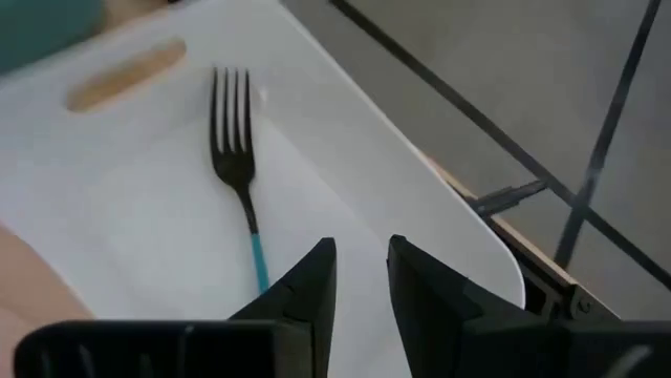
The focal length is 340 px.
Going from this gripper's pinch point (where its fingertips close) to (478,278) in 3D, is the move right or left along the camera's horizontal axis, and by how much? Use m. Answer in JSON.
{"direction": "right", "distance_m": 0.057}

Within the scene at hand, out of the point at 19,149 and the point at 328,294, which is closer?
the point at 328,294

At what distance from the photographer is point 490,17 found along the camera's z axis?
5.726 ft

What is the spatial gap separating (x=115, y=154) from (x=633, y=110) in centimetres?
253.9

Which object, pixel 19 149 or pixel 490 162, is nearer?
pixel 19 149

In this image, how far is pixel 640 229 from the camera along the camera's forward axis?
1.594 meters

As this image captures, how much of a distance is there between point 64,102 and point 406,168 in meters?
0.145

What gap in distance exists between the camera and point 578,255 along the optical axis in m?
1.417

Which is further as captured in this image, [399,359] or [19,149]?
[399,359]

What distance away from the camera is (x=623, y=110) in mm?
1865

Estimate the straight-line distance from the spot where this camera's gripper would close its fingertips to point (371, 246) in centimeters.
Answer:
10.7

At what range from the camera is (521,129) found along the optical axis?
1.553 meters

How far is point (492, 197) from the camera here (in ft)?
0.749

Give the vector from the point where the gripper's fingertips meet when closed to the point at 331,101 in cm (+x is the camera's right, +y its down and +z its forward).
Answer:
(-1.1, -6.3, 5.9)

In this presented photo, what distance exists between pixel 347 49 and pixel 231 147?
1.296m

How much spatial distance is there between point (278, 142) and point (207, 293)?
10.0 centimetres

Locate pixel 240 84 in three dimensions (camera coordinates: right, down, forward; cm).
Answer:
(-5.3, -6.1, 19.6)

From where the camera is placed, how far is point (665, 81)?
6.873ft

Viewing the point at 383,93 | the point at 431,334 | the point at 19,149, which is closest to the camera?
the point at 431,334

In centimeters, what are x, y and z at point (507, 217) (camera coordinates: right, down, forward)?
(70.8, 11.0, 136.3)

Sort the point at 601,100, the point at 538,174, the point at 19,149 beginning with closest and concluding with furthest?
the point at 19,149, the point at 538,174, the point at 601,100

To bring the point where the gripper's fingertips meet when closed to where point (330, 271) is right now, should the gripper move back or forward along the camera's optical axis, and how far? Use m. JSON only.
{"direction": "back", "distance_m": 0.028}

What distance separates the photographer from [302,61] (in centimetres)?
16.5

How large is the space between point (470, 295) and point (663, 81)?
2.939 m

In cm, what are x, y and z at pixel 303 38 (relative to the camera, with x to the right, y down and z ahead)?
(-1.3, -7.0, 15.6)

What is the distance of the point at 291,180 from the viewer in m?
0.215

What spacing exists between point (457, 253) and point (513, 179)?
4.794 ft
